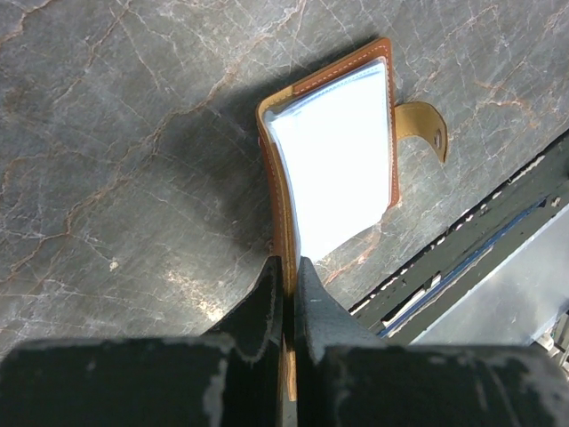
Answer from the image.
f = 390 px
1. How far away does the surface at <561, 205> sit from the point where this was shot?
16.1 inches
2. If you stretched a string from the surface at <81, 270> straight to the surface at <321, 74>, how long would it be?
5.2 inches
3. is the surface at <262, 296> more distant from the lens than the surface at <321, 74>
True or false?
false
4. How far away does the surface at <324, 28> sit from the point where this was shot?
6.5 inches
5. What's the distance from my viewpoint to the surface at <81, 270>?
6.4 inches
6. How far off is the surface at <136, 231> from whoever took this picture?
6.6 inches
